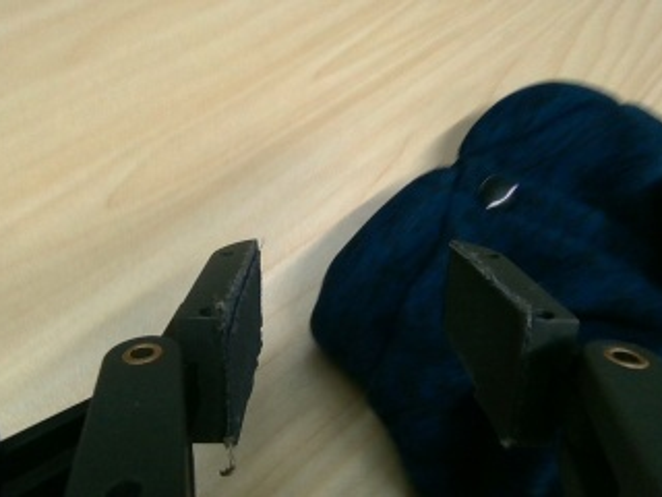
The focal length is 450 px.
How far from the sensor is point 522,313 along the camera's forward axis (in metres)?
0.073

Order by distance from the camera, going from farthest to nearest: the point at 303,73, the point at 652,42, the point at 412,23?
1. the point at 652,42
2. the point at 412,23
3. the point at 303,73

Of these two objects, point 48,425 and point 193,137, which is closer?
point 48,425

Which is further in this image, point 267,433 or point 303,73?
point 303,73

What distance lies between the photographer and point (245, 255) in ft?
0.309

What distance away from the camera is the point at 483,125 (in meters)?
0.177

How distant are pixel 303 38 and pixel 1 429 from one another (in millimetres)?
184

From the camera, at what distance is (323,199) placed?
0.164 m

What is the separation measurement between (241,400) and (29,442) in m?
0.034

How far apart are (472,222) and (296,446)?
91 millimetres

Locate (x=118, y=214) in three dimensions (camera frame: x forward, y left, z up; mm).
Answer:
(149, 72, 12)

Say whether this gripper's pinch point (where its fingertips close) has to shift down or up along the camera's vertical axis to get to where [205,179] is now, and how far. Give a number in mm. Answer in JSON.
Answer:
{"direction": "up", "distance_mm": 33}

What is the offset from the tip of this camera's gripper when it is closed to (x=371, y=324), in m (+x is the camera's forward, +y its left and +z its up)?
(0.010, -0.006, -0.013)

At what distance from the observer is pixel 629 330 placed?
12.0 centimetres

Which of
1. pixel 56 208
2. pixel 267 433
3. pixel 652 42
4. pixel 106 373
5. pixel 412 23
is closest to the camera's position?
pixel 106 373

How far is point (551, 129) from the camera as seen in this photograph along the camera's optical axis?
0.176 metres

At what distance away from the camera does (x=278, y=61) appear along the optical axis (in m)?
0.193

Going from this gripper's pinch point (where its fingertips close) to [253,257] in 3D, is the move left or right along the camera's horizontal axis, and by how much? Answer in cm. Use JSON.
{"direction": "left", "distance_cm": 2.2}

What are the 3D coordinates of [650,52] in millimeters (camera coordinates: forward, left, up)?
(236, -164, 101)

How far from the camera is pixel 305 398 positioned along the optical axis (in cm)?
13.2

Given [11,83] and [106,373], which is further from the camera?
[11,83]

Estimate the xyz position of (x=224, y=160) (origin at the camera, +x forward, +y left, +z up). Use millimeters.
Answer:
(165, 40, 33)

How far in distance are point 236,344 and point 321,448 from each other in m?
0.063

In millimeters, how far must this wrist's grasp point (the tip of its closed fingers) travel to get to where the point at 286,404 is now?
45

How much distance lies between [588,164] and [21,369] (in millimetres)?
202

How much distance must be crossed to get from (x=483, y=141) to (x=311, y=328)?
100mm

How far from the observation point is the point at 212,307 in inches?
2.91
